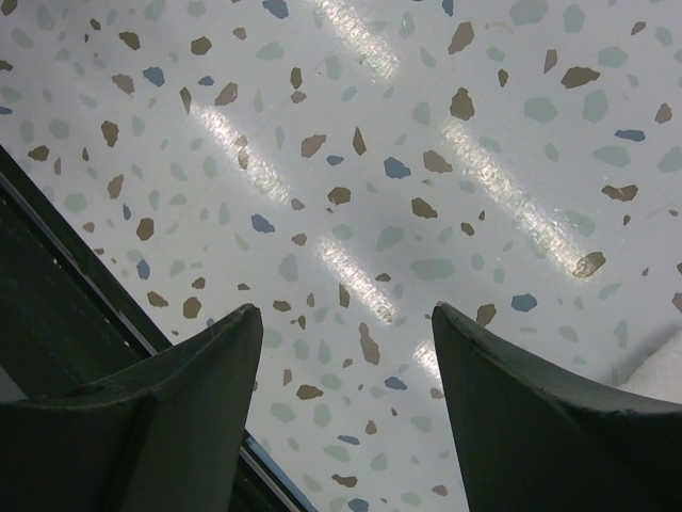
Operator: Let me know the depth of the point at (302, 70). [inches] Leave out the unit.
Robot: 11.1
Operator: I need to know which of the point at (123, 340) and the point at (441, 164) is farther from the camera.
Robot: point at (123, 340)
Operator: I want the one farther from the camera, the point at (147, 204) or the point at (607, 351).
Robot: point at (147, 204)
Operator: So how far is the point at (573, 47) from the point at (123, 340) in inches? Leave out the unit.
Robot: 15.1
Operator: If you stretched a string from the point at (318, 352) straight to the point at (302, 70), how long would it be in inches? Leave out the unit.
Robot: 7.8
